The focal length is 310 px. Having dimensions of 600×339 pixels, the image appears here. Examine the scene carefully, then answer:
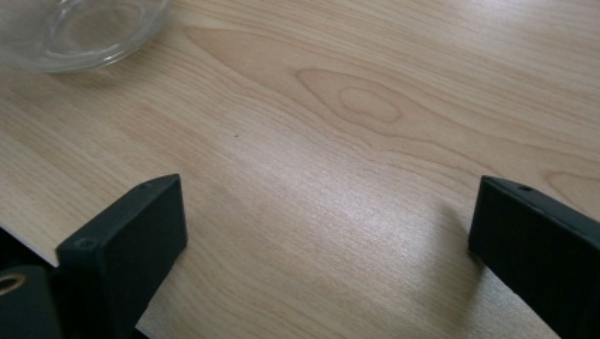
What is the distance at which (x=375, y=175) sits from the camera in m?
0.107

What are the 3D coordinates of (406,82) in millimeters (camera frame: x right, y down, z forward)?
(43, -35, 124)

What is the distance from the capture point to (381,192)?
0.104m

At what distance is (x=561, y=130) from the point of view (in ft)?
0.374

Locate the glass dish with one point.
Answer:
[78,27]

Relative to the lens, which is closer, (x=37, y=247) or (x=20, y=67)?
(x=37, y=247)

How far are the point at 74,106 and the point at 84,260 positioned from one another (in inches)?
3.65

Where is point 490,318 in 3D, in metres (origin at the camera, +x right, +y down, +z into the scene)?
(0.055, 0.043, 0.087)

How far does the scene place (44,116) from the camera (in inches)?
4.65

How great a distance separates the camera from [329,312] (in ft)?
0.290

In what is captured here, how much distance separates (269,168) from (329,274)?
4.0cm

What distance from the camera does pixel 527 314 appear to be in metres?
0.087

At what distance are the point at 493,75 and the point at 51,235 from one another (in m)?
0.172

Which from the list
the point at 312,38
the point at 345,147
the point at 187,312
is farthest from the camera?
the point at 312,38

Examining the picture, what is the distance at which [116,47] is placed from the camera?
0.132m

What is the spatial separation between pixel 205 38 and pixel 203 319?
0.112m

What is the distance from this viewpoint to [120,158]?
0.361ft

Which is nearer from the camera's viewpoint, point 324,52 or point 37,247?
point 37,247
